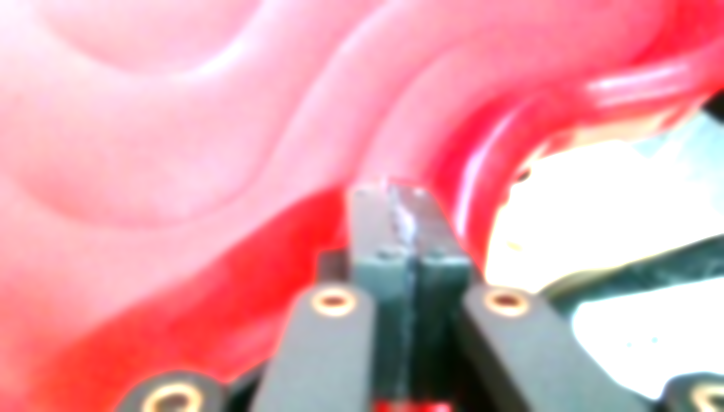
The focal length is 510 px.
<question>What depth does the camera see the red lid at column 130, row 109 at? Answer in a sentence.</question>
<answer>The distance from the camera to the red lid at column 130, row 109 comes out to 3.6 in.</answer>
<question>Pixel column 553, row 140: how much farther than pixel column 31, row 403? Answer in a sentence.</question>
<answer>Taking pixel column 31, row 403 as the reference, pixel column 553, row 140 is farther away by 2.1 in.</answer>
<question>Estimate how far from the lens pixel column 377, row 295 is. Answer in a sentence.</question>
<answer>The camera sees pixel column 377, row 295 at a depth of 3.1 in.</answer>
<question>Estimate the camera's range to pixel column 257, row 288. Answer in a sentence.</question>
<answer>The range from the camera to pixel column 257, row 288 is 4.1 in.</answer>
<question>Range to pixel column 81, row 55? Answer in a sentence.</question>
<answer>The camera sees pixel column 81, row 55 at a depth of 3.4 in.</answer>
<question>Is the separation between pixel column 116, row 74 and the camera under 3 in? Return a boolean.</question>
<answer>False</answer>
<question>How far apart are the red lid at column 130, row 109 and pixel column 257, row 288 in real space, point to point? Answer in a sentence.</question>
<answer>Going straight from the red lid at column 130, row 109 to pixel column 257, row 288 covers 1.7 in.</answer>
